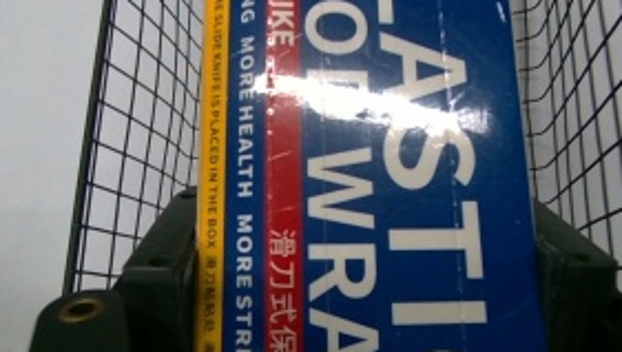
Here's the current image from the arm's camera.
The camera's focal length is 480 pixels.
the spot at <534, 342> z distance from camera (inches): 2.5
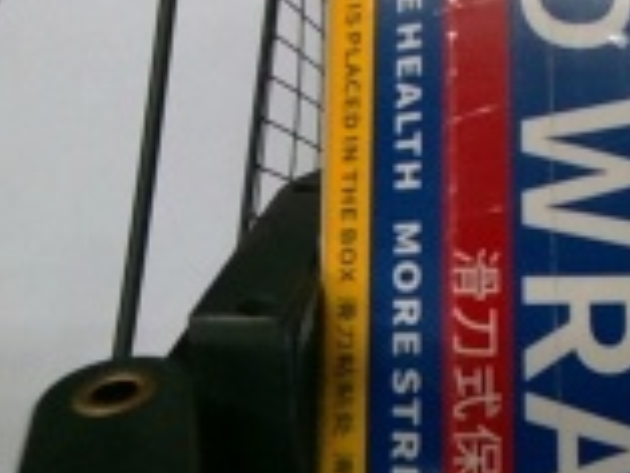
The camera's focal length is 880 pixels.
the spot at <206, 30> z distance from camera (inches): 14.3
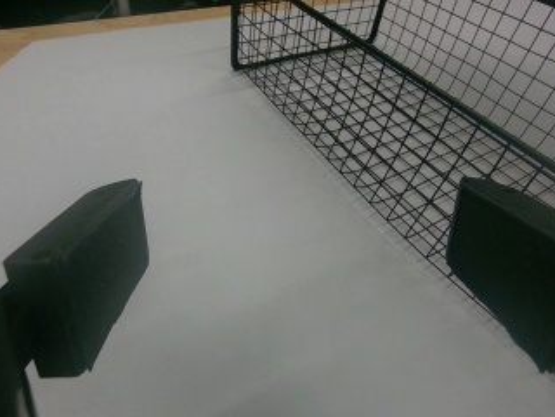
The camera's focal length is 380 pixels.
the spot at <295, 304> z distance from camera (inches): 6.6
